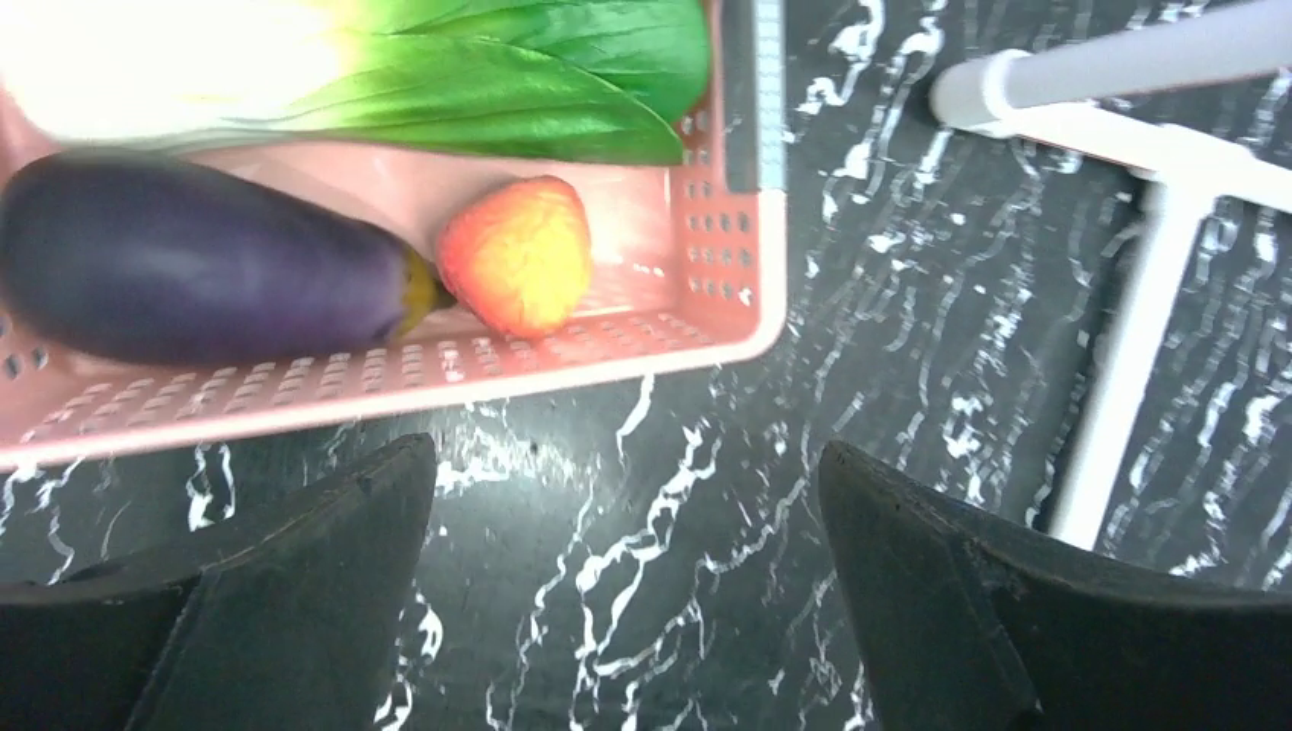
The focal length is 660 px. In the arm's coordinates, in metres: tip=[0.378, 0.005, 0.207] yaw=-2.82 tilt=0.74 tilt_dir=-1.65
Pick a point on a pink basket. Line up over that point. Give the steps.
Pink basket: pixel (684, 305)
Where the gripper would land: (530, 361)
Error right in the image ≈ 0.087 m
Error up in the image ≈ 0.013 m
Image right, in the arm's axes = (cos(yaw), sin(yaw)) = (cos(-2.82), sin(-2.82)) = (-0.949, -0.316)
Image up, in the arm's axes = (-sin(yaw), cos(yaw)) = (0.316, -0.949)
Move = error right × image right + error up × image up = 0.087 × (-0.949, -0.316) + 0.013 × (0.316, -0.949) = (-0.078, -0.040) m
New position = tip + move = (0.378, 0.005) + (-0.078, -0.040) = (0.300, -0.035) m
Distance to move = √((-0.078)² + (-0.040)²) = 0.088 m
Lined up to begin with (within 0.02 m)? 0.088 ≥ 0.02, so no
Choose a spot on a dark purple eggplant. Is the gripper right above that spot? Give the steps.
Dark purple eggplant: pixel (177, 267)
Where the gripper would land: (530, 361)
Error right in the image ≈ -0.111 m
Error up in the image ≈ 0.038 m
Image right, in the arm's axes = (cos(yaw), sin(yaw)) = (cos(-2.82), sin(-2.82)) = (-0.949, -0.316)
Image up, in the arm's axes = (-sin(yaw), cos(yaw)) = (0.316, -0.949)
Move = error right × image right + error up × image up = -0.111 × (-0.949, -0.316) + 0.038 × (0.316, -0.949) = (0.117, -0.001) m
New position = tip + move = (0.378, 0.005) + (0.117, -0.001) = (0.495, 0.004) m
Distance to move = √(0.117² + (-0.001)²) = 0.117 m
Lined up (within 0.02 m)? 0.117 ≥ 0.02, so no
